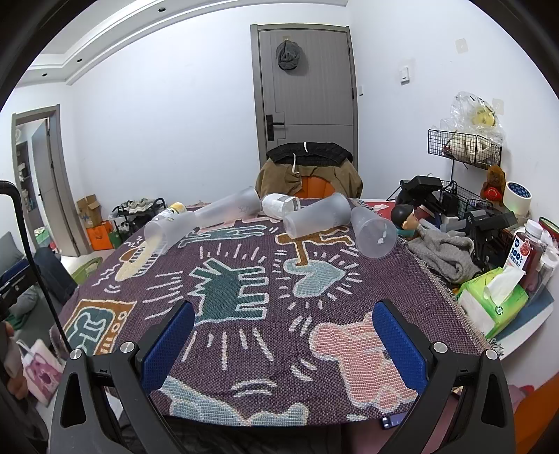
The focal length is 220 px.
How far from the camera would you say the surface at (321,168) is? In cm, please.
116.1 centimeters

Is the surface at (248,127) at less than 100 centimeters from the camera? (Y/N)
N

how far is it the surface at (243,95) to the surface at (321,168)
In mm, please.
1058 millimeters

